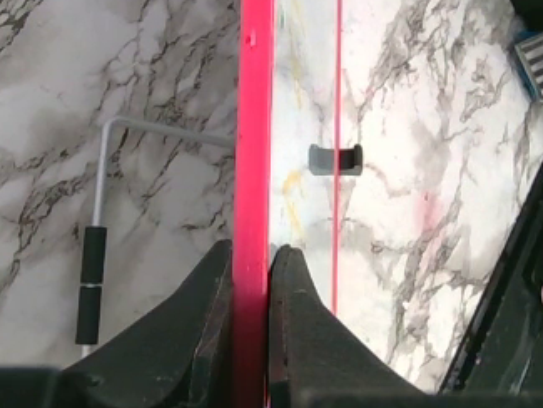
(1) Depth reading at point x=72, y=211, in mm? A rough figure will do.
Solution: 304 mm
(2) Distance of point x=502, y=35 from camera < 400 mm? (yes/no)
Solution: no
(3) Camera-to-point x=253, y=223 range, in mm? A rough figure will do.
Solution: 117 mm
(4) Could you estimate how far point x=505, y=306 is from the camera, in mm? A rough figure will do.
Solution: 549 mm
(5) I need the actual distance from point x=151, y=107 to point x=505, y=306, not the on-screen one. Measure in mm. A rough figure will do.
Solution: 362 mm
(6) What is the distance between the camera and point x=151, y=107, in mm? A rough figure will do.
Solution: 334 mm
